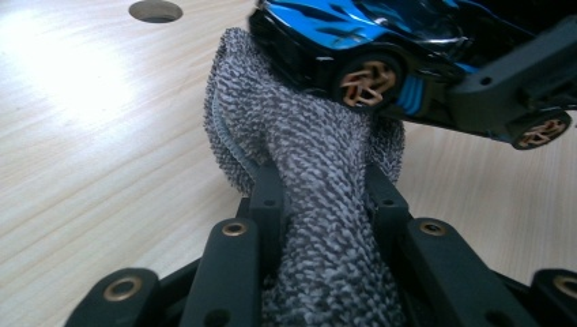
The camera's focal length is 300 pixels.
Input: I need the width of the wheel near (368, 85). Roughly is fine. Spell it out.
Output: sixteen millimetres
